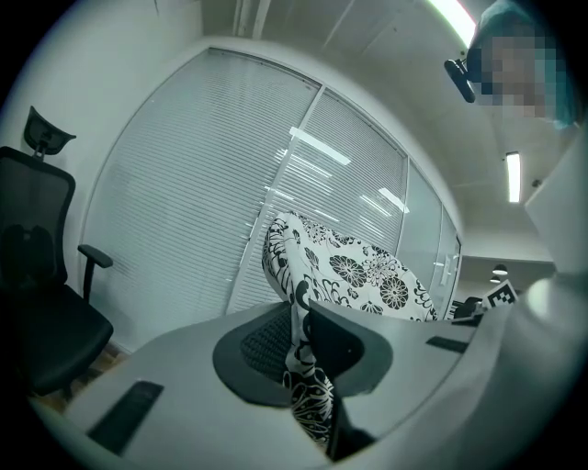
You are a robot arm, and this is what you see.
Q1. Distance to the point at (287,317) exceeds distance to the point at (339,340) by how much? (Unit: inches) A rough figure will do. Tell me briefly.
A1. Something like 1 inch.

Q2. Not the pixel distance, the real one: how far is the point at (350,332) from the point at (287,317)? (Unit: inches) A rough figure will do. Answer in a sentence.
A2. It's about 2 inches.

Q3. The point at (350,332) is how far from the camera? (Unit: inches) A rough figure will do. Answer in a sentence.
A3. The point at (350,332) sits about 2 inches away.

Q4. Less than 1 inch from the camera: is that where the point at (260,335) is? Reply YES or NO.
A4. NO.

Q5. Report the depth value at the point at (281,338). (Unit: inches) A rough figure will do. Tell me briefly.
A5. 3 inches or so.

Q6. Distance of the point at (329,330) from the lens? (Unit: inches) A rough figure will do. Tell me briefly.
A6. 3 inches.

